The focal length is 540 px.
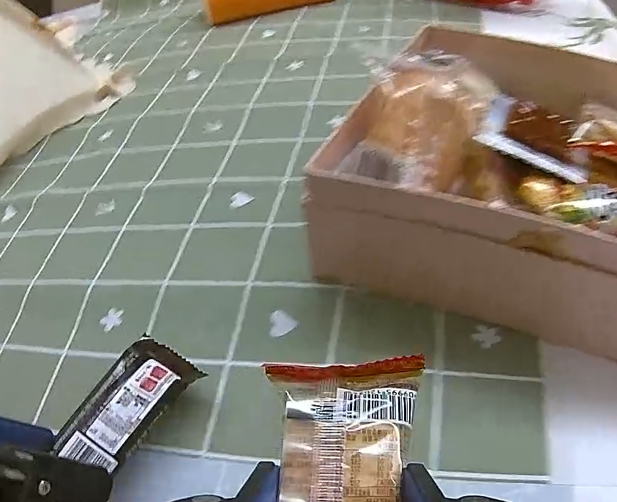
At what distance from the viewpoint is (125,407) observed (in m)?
0.217

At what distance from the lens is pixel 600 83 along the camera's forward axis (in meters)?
0.324

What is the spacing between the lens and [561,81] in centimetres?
33.6

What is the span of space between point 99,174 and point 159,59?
0.216 metres

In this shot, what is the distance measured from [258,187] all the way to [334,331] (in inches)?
5.19

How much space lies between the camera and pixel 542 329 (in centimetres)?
24.0

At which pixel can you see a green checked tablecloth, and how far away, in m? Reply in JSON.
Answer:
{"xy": [156, 232], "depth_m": 0.339}

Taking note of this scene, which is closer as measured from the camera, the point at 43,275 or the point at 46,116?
the point at 43,275

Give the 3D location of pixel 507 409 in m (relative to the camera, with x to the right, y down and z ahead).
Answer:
(0.087, 0.067, 0.220)

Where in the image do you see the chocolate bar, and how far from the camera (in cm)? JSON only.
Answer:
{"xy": [128, 399], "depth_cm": 21.9}

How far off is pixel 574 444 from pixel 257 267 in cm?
18.8

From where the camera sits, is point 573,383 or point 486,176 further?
point 486,176

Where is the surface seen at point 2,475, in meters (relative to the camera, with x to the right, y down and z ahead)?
(-0.088, 0.059, 0.127)

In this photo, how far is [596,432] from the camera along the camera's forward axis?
20.4cm

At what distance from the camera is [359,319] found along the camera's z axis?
0.266 metres

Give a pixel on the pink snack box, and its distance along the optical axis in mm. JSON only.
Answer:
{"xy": [516, 267], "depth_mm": 225}

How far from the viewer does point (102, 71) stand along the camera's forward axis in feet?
1.895

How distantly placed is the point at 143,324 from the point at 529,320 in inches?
7.85

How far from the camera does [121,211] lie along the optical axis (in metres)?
0.364

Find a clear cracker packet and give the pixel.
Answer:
[342, 495]

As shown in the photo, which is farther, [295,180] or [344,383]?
[295,180]
